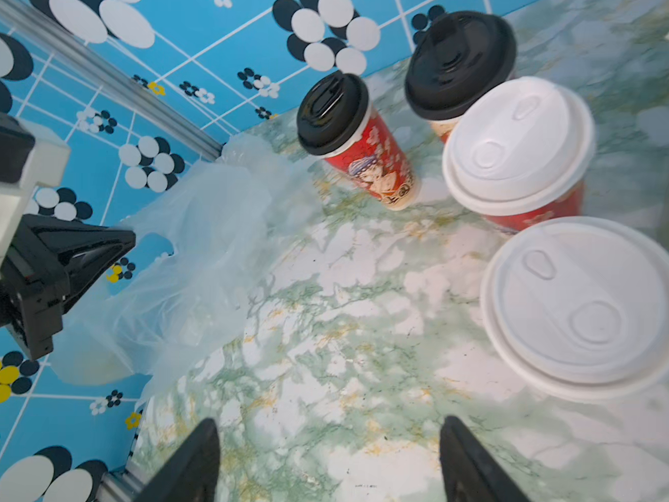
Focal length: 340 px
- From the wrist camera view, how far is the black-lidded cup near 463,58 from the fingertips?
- 268mm.
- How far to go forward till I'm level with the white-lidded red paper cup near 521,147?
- 150mm.
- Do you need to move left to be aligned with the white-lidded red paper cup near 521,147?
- No.
